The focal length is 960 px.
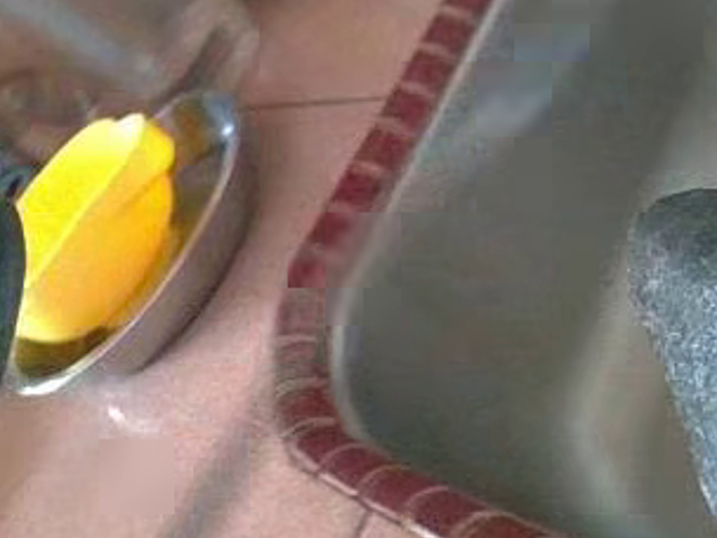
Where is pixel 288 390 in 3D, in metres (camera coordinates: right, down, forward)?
(-0.024, 0.039, 0.317)

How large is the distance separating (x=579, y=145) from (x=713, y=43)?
0.274 ft

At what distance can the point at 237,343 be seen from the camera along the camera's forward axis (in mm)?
355

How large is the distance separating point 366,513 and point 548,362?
0.155 meters

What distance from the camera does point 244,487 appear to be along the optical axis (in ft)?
1.001

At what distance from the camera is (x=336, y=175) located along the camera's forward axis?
0.373 m

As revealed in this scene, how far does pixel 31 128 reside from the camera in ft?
1.681

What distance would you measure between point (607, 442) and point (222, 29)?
0.872 ft

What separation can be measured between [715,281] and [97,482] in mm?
323

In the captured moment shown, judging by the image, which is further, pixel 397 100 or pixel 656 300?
pixel 397 100

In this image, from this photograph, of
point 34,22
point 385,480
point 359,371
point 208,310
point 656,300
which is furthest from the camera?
point 34,22

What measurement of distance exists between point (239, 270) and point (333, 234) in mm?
51

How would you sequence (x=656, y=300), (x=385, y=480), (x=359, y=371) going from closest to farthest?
(x=656, y=300) < (x=385, y=480) < (x=359, y=371)

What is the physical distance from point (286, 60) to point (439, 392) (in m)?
0.189

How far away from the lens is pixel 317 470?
0.285 meters

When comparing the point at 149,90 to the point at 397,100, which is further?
the point at 149,90

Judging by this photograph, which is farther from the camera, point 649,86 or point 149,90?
point 149,90

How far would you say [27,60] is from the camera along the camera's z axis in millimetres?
492

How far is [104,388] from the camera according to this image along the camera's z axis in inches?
16.40

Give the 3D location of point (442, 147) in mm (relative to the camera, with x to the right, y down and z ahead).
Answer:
(31, -47, 368)

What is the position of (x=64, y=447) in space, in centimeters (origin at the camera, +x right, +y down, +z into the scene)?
(-12.9, 7.7, 41.3)

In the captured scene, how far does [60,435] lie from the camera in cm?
42.1

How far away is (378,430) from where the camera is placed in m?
0.313
